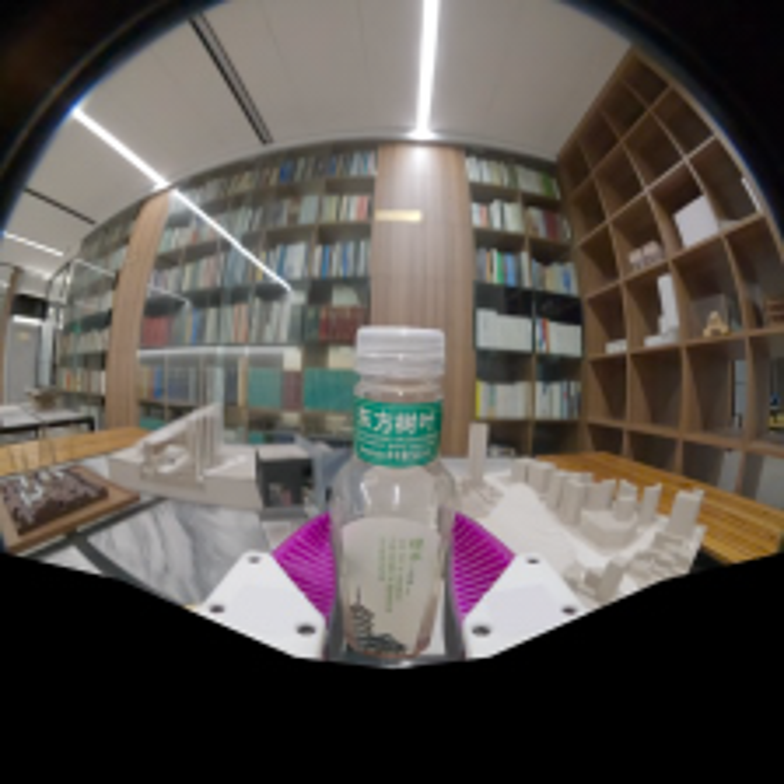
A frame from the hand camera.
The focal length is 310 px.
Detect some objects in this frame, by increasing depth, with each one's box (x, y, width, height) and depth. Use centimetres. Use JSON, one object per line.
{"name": "white architectural model", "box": [108, 406, 154, 105], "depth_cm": 64.6}
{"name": "white architectural model", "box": [458, 424, 46, 94], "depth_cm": 83.9}
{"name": "wooden bookshelf", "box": [466, 150, 140, 305], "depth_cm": 211.1}
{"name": "wooden bookshelf", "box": [136, 144, 242, 300], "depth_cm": 213.0}

